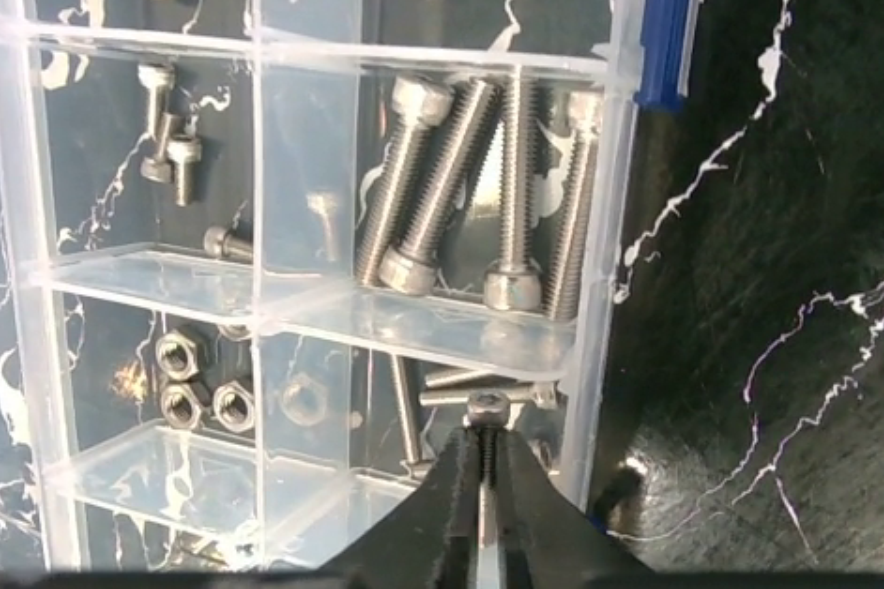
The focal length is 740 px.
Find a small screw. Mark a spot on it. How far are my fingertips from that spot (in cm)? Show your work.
Where the fingertips would meet: pixel (486, 445), depth ≈ 14.9 cm
Small screw: pixel (181, 145), depth ≈ 18.0 cm
Ahead = object depth − fingertip depth = 18.0 − 14.9 = 3.1 cm
Right of the fingertips ≈ -7.5 cm
Down from the fingertips ≈ -7.0 cm
Distance = √(ahead² + right² + down²) = √(3.1² + (-7.5)² + (-7.0)²) = 10.7 cm
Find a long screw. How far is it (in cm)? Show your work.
Pixel: (560, 304)
Edges: (559, 319), (588, 92)
Span in the image = √((588 − 559)² + (319 − 92)²) = 229 px
Real span ≈ 4.7 cm
Depth = focal length × real span / span in the image = 740 × 4.7 / 229 = 15.2 cm
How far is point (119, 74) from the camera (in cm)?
18.5
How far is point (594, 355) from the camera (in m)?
0.128
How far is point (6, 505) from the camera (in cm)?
24.6
